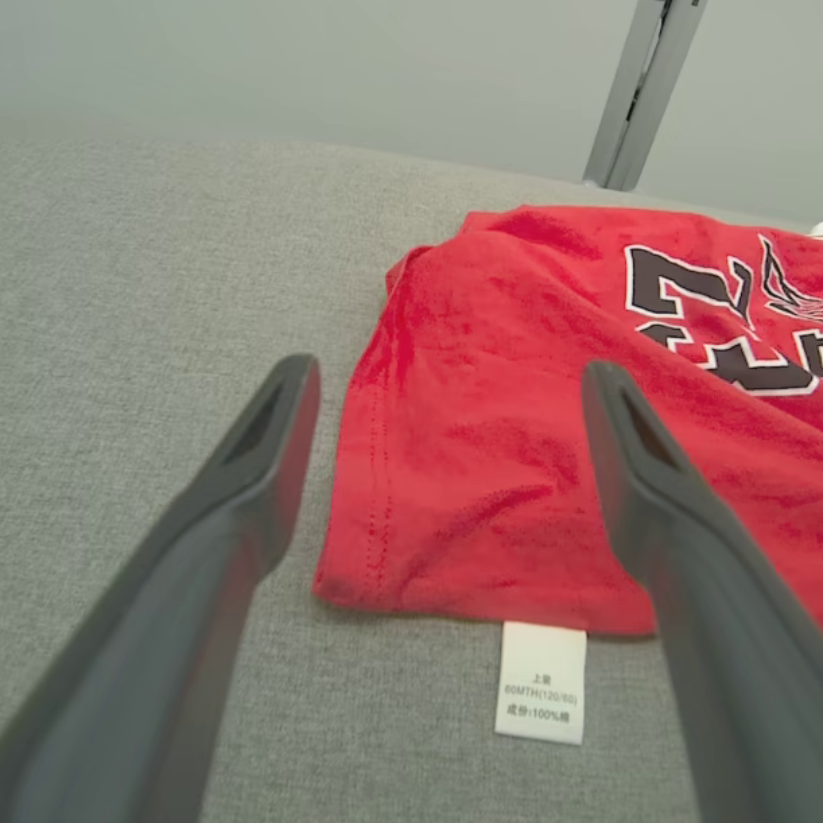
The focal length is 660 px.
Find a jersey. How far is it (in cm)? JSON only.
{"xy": [804, 344], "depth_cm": 30.9}
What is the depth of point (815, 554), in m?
0.230
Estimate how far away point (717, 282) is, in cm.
31.4
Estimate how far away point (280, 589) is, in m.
0.201
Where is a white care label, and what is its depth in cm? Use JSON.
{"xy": [542, 680], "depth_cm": 19.3}
